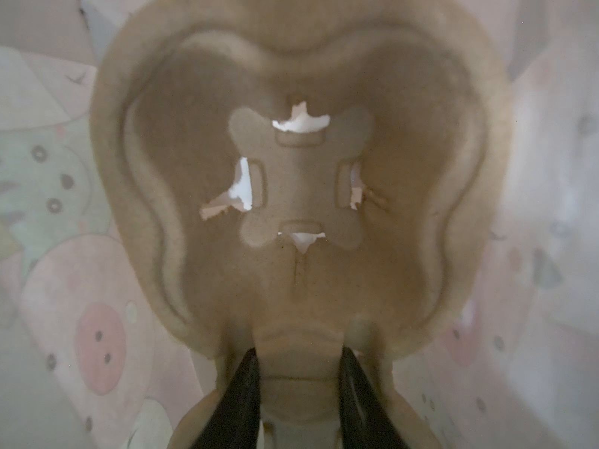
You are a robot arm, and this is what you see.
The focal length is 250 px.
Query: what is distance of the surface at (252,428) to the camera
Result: Roughly 0.08 metres
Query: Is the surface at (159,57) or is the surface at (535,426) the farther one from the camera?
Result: The surface at (535,426)
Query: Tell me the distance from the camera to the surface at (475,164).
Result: Roughly 0.07 metres
